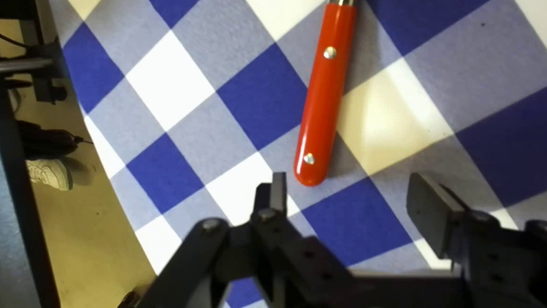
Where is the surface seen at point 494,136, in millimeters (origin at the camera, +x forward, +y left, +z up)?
(151, -98, 8)

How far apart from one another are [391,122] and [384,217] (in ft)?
0.169

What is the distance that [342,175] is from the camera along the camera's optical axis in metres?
0.183

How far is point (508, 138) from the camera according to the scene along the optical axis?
0.149 metres

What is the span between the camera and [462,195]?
164mm

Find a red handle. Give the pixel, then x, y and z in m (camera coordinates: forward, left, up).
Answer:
(323,91), at (0.159, -0.023, 0.029)

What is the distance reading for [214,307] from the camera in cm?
10.9

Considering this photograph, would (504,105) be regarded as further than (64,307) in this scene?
No

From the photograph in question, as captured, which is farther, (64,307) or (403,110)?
(64,307)

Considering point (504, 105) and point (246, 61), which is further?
point (246, 61)

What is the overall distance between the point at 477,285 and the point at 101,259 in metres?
1.769

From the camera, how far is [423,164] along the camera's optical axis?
166mm

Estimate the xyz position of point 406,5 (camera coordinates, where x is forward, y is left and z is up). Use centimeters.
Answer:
(14.7, -5.7, 6.4)

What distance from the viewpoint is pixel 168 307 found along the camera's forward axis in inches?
3.34

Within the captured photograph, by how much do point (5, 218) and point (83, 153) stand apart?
128.2 centimetres

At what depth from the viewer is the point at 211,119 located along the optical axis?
20.0 centimetres

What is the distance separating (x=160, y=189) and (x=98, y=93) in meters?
0.073

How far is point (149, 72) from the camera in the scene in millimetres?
205
